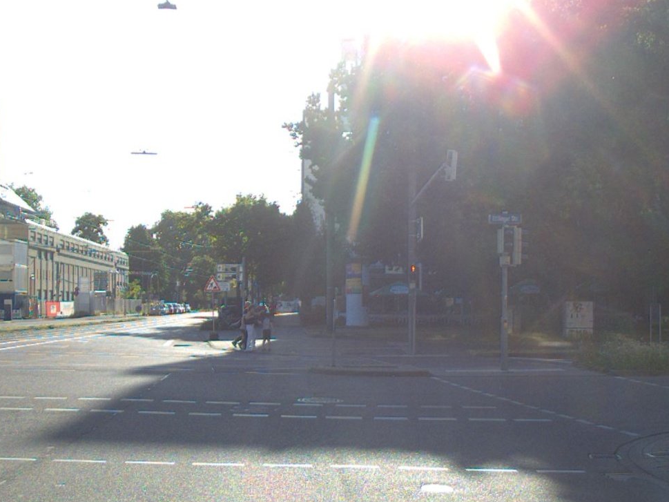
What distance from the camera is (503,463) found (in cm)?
1171

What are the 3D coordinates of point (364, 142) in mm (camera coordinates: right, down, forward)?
(1347, -4670, 50703)

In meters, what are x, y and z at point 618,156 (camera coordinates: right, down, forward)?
(10.80, -3.41, 42.59)

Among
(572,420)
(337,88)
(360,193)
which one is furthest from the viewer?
(337,88)

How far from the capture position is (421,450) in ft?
41.7

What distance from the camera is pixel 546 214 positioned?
4335 cm

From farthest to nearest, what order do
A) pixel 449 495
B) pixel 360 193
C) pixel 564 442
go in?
pixel 360 193, pixel 564 442, pixel 449 495

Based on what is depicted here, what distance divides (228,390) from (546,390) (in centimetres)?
585

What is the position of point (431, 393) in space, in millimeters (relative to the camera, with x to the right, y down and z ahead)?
(1767, 2470, 20246)

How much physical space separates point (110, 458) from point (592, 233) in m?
37.2

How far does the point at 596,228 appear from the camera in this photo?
145 feet

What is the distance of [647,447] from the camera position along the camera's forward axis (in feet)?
42.7

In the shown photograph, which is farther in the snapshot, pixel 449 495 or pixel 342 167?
pixel 342 167

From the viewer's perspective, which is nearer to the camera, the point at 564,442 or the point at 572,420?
the point at 564,442

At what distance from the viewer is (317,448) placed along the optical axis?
1252cm

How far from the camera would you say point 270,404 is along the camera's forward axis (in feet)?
58.3

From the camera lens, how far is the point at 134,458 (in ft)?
37.8

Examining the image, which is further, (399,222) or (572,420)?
(399,222)

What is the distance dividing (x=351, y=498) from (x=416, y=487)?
0.83 meters

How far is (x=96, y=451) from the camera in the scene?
39.2 ft

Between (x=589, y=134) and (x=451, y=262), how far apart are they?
808 centimetres

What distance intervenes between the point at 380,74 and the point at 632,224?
42.6ft

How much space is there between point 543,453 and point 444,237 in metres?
32.5
